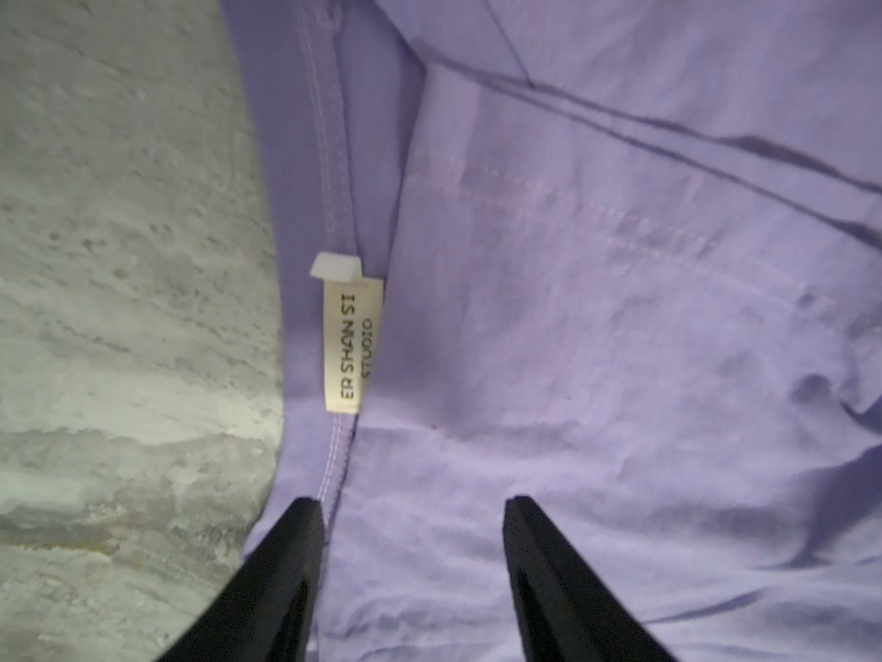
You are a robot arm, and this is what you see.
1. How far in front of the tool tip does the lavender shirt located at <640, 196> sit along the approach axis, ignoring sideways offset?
2.7 cm
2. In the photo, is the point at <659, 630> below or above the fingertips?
below
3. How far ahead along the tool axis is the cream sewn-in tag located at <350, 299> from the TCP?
3.2 cm
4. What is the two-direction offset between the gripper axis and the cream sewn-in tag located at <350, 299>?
left by 1.8 cm, then up by 4.4 cm
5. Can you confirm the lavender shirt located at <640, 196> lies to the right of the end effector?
yes
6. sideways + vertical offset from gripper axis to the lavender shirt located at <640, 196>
right by 5.3 cm, then up by 7.1 cm
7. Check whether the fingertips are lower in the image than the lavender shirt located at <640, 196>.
yes
